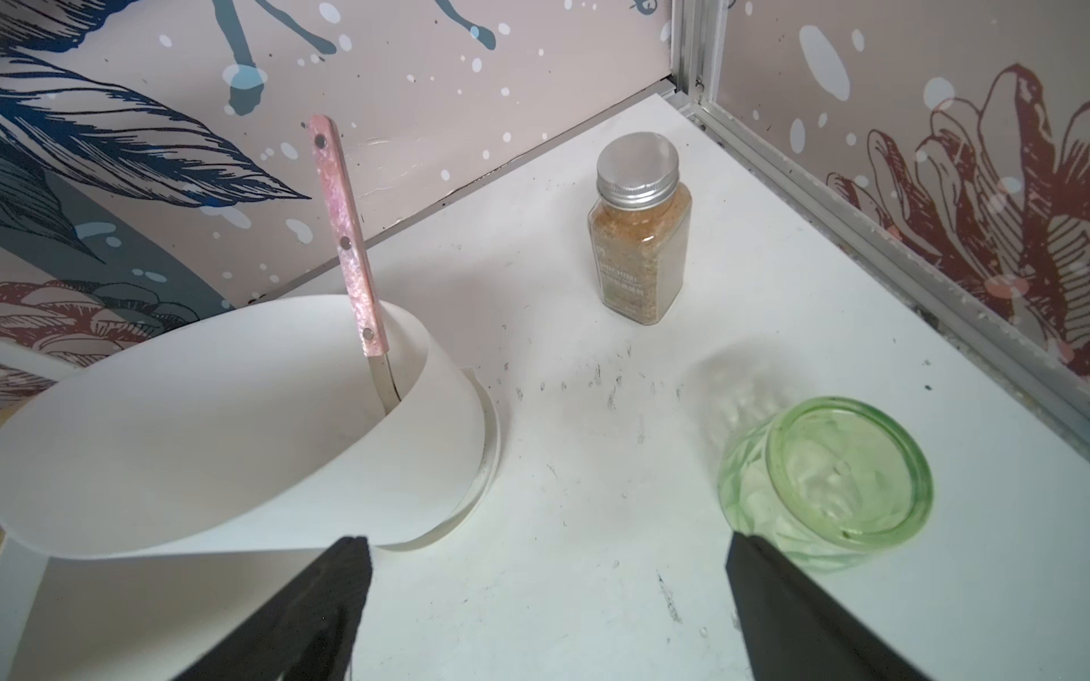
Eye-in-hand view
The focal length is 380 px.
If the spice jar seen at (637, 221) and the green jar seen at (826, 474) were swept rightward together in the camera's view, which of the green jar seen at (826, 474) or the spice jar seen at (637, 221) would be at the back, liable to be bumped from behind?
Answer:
the spice jar
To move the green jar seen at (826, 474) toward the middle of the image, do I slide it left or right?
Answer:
left
